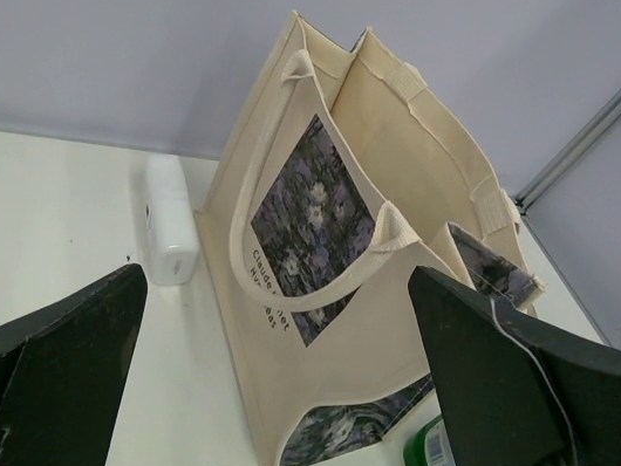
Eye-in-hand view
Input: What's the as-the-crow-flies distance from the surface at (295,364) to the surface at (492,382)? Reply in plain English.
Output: About 35.9 cm, straight-line.
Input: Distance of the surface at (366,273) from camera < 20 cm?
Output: No.
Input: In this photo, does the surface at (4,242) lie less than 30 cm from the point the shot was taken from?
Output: No.
